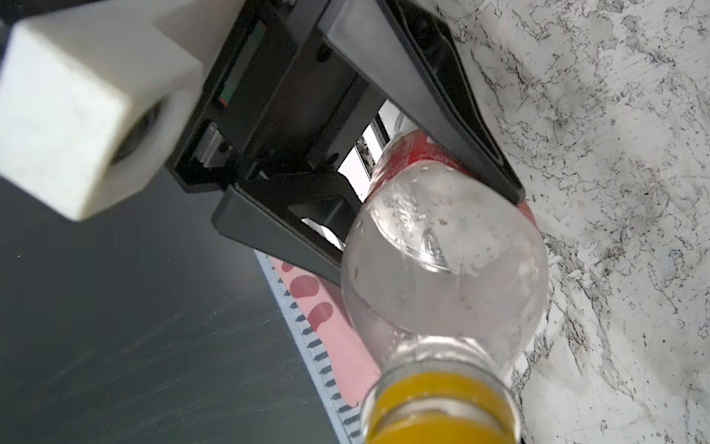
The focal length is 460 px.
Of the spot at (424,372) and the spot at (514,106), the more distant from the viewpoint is the spot at (514,106).
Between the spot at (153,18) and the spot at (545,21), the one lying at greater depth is the spot at (545,21).
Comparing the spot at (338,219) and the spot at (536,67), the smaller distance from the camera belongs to the spot at (338,219).
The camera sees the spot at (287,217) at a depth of 171 mm.
